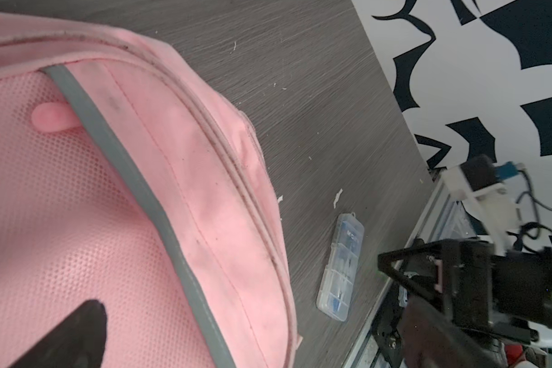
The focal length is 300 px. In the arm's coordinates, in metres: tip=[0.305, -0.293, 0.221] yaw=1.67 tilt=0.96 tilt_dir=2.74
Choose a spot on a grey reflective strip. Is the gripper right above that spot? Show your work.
Grey reflective strip: at (92, 120)
Spot straight below the gripper: (155, 296)
Error right in the picture: about -0.043 m
Error up in the picture: about 0.081 m
Picture right, in the arm's axes = (cos(yaw), sin(yaw)) = (cos(1.67), sin(1.67)) = (-0.099, 0.995)
Picture up, in the arm's axes = (-sin(yaw), cos(yaw)) = (-0.995, -0.099)
Move = error right * picture right + error up * picture up = -0.043 * (-0.099, 0.995) + 0.081 * (-0.995, -0.099) = (-0.076, -0.051) m
New position = tip + move = (0.305, -0.293) + (-0.076, -0.051) = (0.229, -0.344) m
Length of the move = sqrt((-0.076)^2 + (-0.051)^2) = 0.092 m
Lined up (within 0.02 m)? 0.092 >= 0.02, so no
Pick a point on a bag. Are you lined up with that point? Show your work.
Bag: at (32, 171)
Spot straight below the gripper: (155, 296)
Error right in the picture: about -0.064 m
Error up in the picture: about 0.055 m
Picture right, in the arm's axes = (cos(yaw), sin(yaw)) = (cos(1.67), sin(1.67)) = (-0.099, 0.995)
Picture up, in the arm's axes = (-sin(yaw), cos(yaw)) = (-0.995, -0.099)
Move = error right * picture right + error up * picture up = -0.064 * (-0.099, 0.995) + 0.055 * (-0.995, -0.099) = (-0.048, -0.069) m
New position = tip + move = (0.305, -0.293) + (-0.048, -0.069) = (0.257, -0.362) m
Length of the move = sqrt((-0.048)^2 + (-0.069)^2) = 0.084 m
Lined up (within 0.02 m)? 0.084 >= 0.02, so no
